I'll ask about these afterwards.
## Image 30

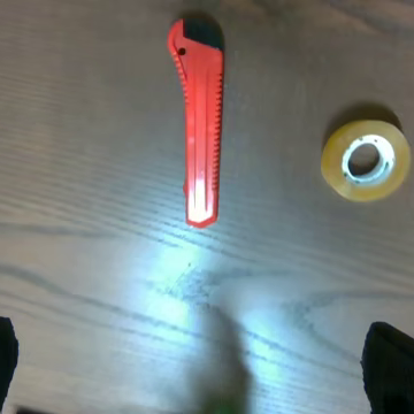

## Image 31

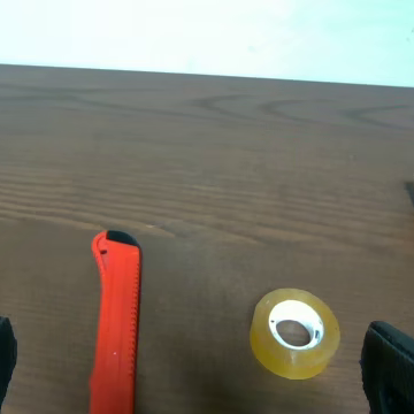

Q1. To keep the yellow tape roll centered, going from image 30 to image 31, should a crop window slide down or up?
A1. down

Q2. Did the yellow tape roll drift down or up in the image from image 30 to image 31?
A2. down

